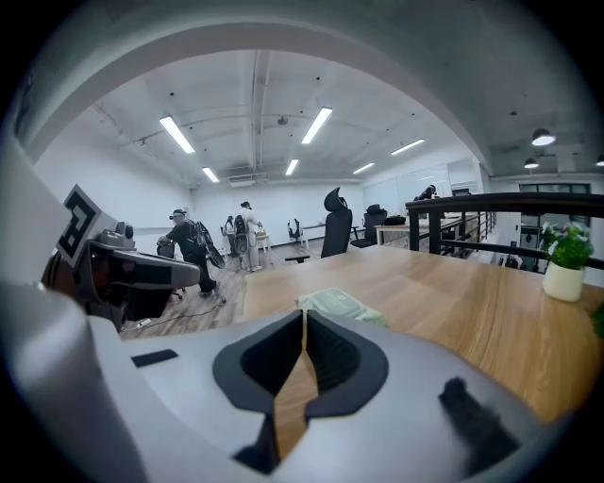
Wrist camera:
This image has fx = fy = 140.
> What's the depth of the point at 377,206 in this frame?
263 cm
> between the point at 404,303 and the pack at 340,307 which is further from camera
the point at 404,303
